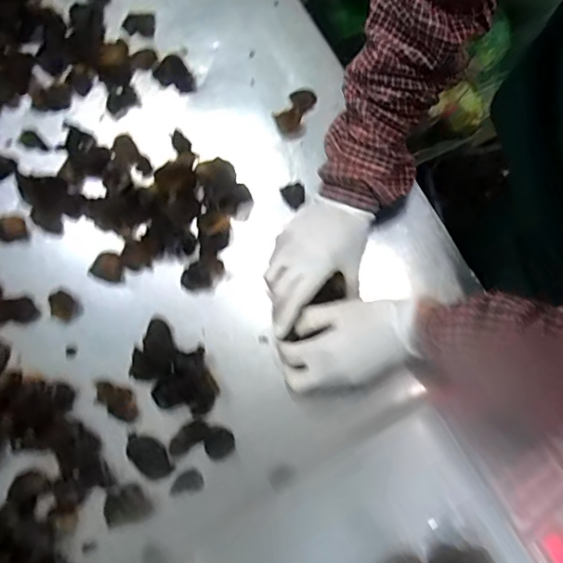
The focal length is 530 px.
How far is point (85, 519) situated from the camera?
51.9 centimetres

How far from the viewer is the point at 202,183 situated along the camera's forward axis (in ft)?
1.924

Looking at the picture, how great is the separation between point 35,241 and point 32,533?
0.965ft

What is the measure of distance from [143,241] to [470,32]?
378 mm

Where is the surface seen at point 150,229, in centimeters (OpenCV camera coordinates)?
(-13.6, -5.5, 57.9)

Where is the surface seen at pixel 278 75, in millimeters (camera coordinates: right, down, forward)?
(-2, -243, 627)

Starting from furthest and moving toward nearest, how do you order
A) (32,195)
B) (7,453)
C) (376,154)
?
(32,195)
(7,453)
(376,154)

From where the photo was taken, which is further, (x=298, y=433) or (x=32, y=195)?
(x=32, y=195)

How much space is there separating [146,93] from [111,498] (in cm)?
44.4

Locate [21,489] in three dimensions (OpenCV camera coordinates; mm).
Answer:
(-240, 194, 527)

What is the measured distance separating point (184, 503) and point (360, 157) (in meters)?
0.364

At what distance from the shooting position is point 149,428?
528 millimetres

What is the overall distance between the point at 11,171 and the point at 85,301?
0.630ft

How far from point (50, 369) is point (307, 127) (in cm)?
37.2

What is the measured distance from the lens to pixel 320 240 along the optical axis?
1.651 ft

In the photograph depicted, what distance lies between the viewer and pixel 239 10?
668 millimetres

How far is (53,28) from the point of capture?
0.694 metres

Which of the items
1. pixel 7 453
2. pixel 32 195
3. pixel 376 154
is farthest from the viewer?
pixel 32 195

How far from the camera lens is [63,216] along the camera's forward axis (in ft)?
2.015

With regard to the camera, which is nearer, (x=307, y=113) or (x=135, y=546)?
(x=135, y=546)

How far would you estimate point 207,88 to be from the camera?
0.634 meters

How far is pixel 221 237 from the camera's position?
563 millimetres

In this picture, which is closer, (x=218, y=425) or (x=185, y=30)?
(x=218, y=425)
